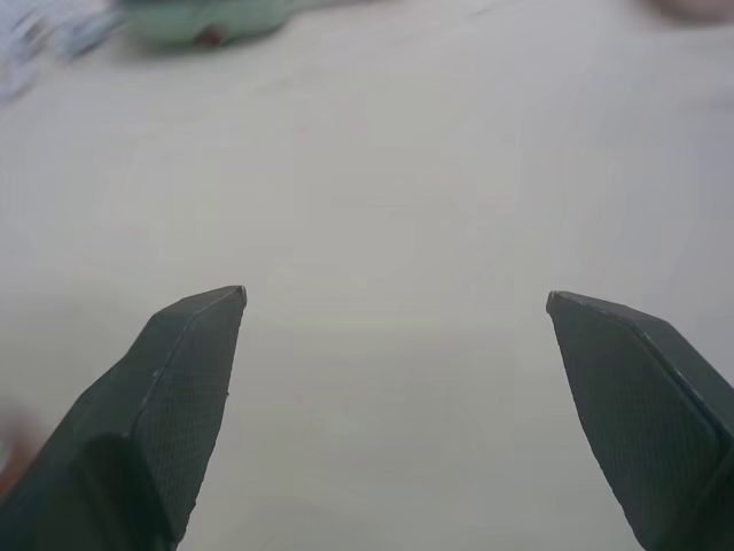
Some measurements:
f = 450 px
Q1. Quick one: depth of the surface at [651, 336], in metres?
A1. The surface at [651, 336] is at a depth of 0.070 metres.

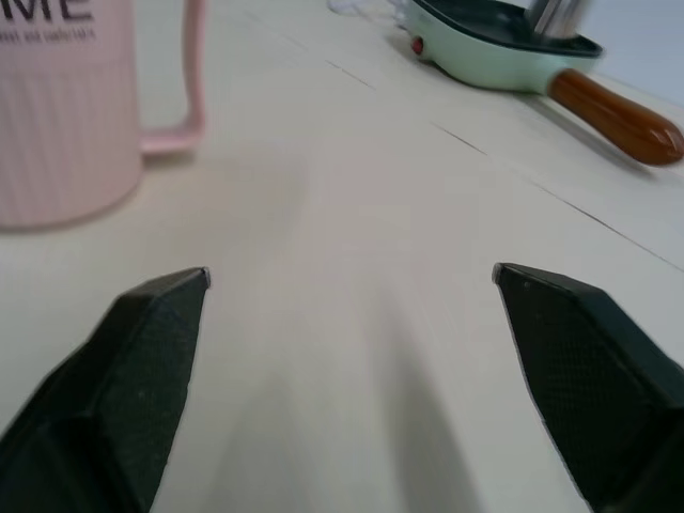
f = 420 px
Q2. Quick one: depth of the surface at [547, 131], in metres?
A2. The surface at [547, 131] is at a depth of 0.342 metres.

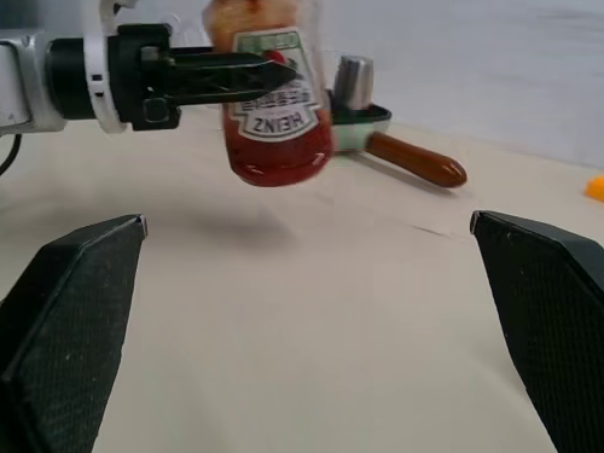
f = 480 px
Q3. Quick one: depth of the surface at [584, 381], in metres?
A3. The surface at [584, 381] is at a depth of 0.068 metres.

